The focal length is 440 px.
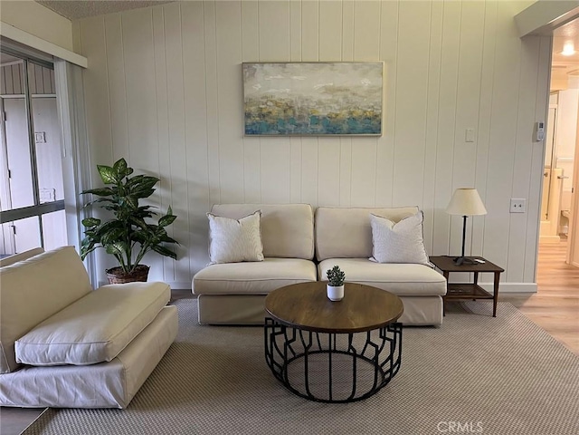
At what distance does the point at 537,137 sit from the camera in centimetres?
398

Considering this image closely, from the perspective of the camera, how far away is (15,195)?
336 cm

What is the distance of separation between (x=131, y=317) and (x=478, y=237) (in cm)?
317

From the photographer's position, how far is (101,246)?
3953 mm

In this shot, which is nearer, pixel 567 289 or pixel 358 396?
pixel 358 396

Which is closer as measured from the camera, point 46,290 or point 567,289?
point 46,290

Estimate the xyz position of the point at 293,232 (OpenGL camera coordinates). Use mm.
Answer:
(35, -129, -3805)

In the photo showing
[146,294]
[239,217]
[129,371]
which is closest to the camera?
[129,371]

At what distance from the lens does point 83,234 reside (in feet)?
13.1

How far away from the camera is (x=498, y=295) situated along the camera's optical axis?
13.4ft

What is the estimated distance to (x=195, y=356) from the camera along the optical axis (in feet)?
9.28

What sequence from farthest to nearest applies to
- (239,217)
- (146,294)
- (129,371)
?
(239,217) > (146,294) > (129,371)

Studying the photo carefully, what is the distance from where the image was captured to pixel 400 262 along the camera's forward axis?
3504mm

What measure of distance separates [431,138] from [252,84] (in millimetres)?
1696

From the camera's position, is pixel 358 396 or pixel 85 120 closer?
pixel 358 396

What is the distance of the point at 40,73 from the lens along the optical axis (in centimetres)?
363

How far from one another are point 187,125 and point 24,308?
230cm

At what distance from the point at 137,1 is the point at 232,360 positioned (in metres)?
3.13

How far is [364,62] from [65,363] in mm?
3260

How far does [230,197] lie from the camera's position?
4.16 m

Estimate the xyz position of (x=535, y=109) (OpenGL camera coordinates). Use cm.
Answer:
(222, 98, -396)

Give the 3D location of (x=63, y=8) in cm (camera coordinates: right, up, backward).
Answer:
(-189, 175, -368)

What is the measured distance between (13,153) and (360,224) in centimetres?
281
